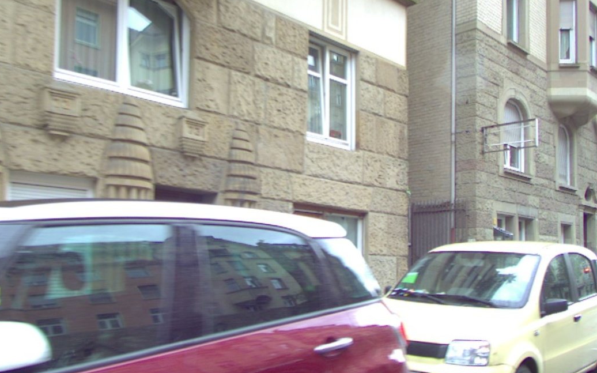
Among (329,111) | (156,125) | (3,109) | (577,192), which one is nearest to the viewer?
(3,109)

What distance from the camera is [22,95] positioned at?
19.9ft

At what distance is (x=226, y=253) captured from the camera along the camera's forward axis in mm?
2358

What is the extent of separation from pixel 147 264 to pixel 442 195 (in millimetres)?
13187

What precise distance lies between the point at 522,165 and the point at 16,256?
1623 centimetres

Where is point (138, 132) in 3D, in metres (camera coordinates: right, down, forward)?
(-2.00, -0.65, 7.01)

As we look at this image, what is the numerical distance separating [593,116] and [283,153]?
13.3 m

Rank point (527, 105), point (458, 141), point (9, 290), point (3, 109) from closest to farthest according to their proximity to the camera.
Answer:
1. point (9, 290)
2. point (3, 109)
3. point (458, 141)
4. point (527, 105)

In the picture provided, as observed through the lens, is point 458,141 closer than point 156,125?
No

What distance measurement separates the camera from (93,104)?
6719 mm

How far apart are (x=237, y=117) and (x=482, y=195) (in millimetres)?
7636

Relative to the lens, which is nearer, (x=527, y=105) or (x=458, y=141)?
(x=458, y=141)

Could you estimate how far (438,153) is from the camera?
14757 millimetres

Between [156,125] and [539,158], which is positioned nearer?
[156,125]

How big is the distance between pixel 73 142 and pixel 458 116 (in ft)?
34.0

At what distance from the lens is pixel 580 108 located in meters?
18.4

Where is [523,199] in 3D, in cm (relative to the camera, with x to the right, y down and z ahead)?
(576, 37, 1573)

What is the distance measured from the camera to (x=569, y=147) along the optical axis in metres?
19.0

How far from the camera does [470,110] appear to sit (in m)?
14.3

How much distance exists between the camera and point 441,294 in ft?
17.8

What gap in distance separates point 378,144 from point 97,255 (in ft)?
30.9

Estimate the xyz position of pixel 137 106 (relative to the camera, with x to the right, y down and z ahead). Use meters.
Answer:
(-2.04, -0.98, 7.14)

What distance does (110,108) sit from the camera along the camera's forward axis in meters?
6.89
